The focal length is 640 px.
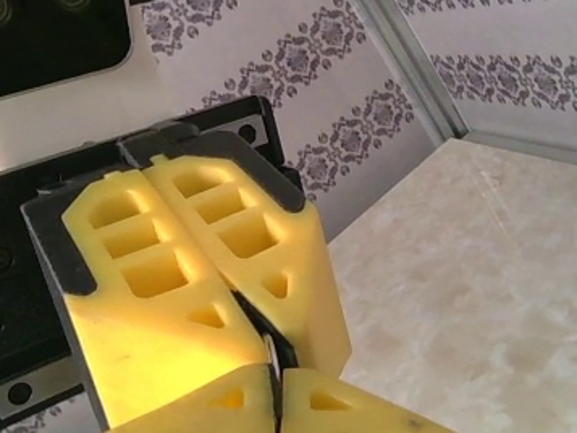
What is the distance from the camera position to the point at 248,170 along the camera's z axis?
14.3 cm

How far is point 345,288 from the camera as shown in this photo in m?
0.722

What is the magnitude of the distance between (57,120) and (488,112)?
714 millimetres

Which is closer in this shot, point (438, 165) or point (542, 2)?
point (542, 2)

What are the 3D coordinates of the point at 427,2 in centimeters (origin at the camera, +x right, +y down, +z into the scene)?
(16.5, -25.4, 73.6)

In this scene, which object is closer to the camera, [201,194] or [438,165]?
[201,194]

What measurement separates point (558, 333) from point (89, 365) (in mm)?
467

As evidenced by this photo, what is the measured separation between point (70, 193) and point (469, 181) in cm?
65.4

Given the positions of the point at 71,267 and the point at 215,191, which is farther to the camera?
the point at 215,191

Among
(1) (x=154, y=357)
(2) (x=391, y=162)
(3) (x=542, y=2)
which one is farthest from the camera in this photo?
(2) (x=391, y=162)

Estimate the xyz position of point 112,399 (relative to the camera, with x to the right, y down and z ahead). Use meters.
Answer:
(-0.030, 0.031, 0.111)

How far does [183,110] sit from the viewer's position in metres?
0.766

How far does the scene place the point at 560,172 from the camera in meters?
0.654

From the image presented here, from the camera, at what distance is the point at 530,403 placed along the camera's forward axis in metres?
0.470

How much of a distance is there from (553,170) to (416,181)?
18.7cm

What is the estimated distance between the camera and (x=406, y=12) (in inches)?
31.02

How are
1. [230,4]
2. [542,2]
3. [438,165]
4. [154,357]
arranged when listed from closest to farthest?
[154,357]
[542,2]
[230,4]
[438,165]

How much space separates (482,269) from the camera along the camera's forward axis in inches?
24.06

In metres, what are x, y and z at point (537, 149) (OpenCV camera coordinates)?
(0.285, -0.077, 0.728)

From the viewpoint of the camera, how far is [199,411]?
0.079 m

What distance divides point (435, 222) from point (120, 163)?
0.592m

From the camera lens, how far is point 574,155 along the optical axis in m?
0.678

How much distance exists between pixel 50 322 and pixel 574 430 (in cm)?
38.7
